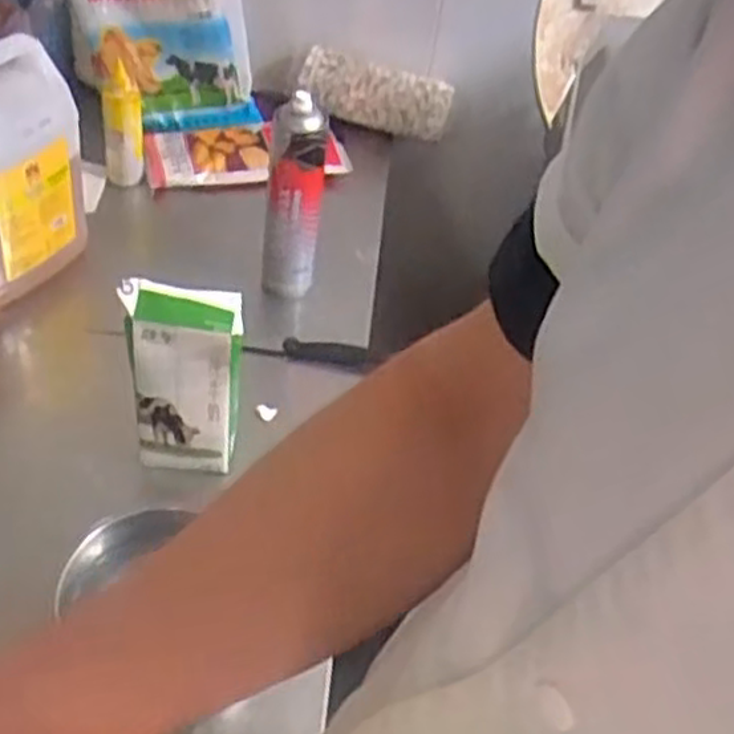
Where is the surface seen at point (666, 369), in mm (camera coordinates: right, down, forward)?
(71, 0, 228)

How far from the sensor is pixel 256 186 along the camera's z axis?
1.395 m

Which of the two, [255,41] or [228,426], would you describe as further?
[255,41]

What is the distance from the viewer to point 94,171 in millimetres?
1320

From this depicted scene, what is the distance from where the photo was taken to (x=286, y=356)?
1.132 metres

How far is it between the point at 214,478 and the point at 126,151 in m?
0.611

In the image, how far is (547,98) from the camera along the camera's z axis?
1.228 metres

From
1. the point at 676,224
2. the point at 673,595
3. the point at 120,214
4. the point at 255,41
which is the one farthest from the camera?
the point at 255,41

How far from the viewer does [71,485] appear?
3.080ft

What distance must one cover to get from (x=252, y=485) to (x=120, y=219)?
982 mm

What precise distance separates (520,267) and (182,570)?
0.676 ft

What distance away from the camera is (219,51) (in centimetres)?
137.8

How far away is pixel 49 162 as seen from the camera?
3.531 ft

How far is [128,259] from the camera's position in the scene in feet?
4.396

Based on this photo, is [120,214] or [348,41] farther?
[348,41]

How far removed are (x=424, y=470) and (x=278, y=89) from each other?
130.7cm

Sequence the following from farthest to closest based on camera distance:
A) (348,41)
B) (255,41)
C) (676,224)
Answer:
(348,41) > (255,41) > (676,224)

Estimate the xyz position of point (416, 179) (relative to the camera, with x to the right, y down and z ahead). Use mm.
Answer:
(79, -309, 1518)

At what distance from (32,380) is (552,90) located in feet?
2.492

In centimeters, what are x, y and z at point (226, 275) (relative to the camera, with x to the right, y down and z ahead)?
(-22.2, -14.5, 143.8)

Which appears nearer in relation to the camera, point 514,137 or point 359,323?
point 359,323

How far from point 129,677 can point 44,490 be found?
1.815 ft

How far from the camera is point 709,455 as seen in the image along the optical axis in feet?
0.701
